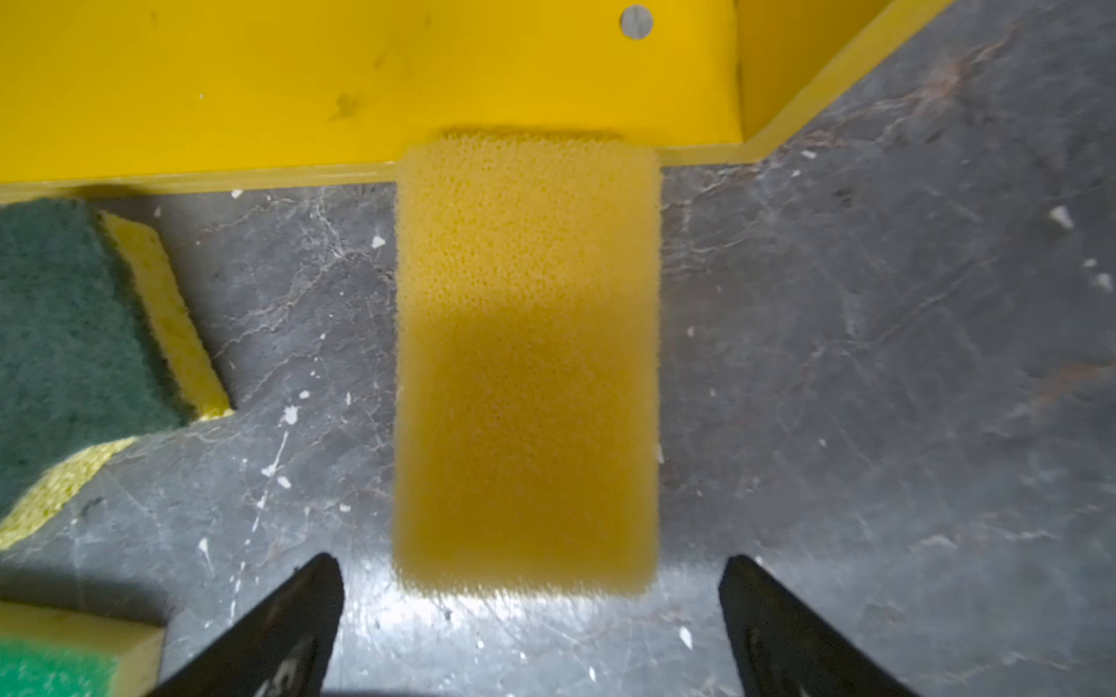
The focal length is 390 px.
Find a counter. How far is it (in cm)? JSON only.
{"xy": [875, 362], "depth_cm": 12.8}
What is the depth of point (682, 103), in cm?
11.7
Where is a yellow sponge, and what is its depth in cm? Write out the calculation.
Position in the image: (525, 362)
Edges: (397, 361), (658, 363)
Apparent size = √((658 - 397)² + (363 - 361)²) = 261 px
Real size ≈ 6.9 cm
Depth = focal length × real size / apparent size = 390 × 6.9 / 261 = 10.3 cm
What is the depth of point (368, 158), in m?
0.12
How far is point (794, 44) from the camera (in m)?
0.09
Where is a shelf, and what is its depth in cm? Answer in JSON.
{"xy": [303, 79], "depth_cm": 11.7}
